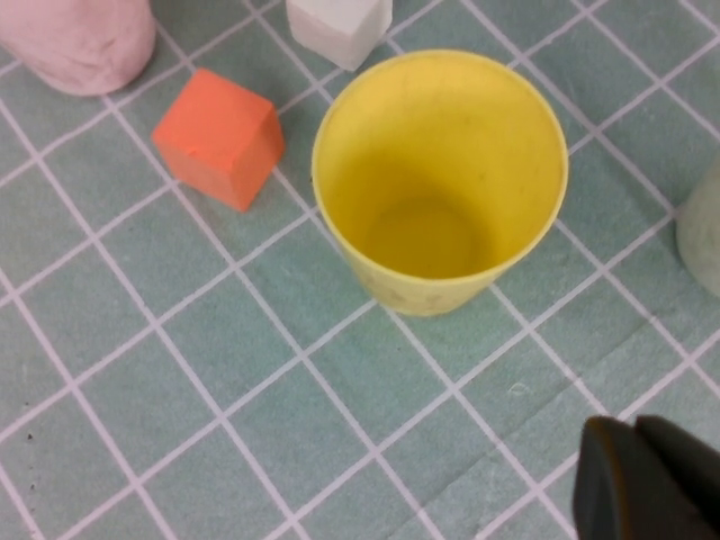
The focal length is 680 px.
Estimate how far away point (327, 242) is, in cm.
30.1
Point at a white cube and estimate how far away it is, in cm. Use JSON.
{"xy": [341, 30], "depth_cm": 30.0}
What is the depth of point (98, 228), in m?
0.30
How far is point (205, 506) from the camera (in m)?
0.27
